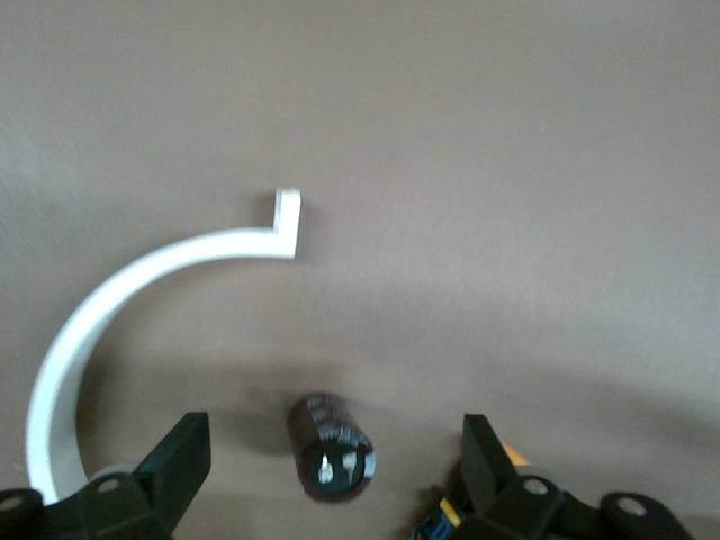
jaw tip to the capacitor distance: 1.2 cm
